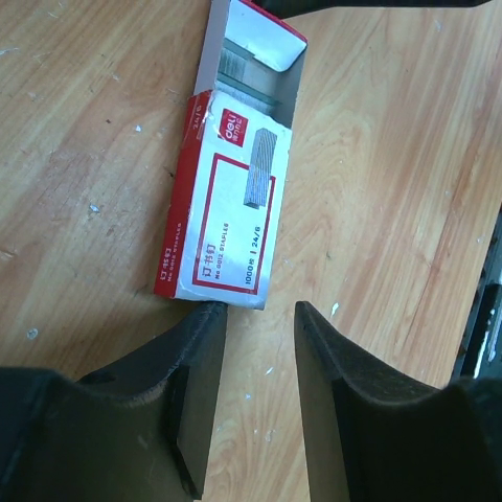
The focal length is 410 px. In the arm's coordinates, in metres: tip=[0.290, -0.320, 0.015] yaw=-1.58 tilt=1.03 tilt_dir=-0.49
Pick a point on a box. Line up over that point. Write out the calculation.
Box: at (222, 229)
Going straight down, the gripper lands at: (255, 305)
Error right in the image ≈ -0.018 m
Error up in the image ≈ 0.027 m
Image right, in the arm's axes = (cos(yaw), sin(yaw)) = (cos(-1.58), sin(-1.58)) = (-0.009, -1.000)
Image up, in the arm's axes = (-sin(yaw), cos(yaw)) = (1.000, -0.009)
Move = error right × image right + error up × image up = -0.018 × (-0.009, -1.000) + 0.027 × (1.000, -0.009) = (0.027, 0.018) m
New position = tip + move = (0.290, -0.320) + (0.027, 0.018) = (0.317, -0.302) m
Length of the move = √(0.027² + 0.018²) = 0.032 m
Lined up already (within 0.02 m)? 0.032 ≥ 0.02, so no
